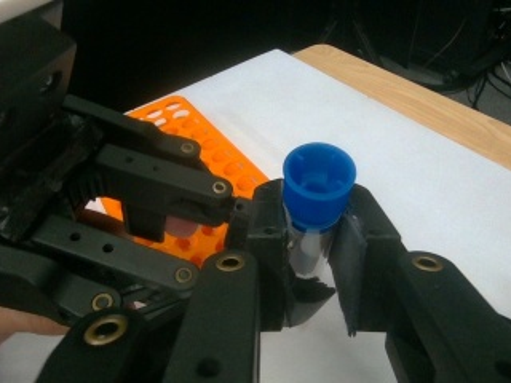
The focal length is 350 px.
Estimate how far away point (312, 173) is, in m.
0.076
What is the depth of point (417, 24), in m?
1.337
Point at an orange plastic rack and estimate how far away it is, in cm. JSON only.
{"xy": [171, 114], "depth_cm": 37.6}
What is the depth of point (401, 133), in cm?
39.3
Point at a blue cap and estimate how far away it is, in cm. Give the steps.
Pixel: (320, 171)
Endpoints: (319, 142), (319, 230)
Apparent size = 230 - 142 = 88 px
Real size ≈ 1.9 cm
Distance from the camera = focal length · real size / apparent size = 350 · 1.9 / 88 = 7.6 cm
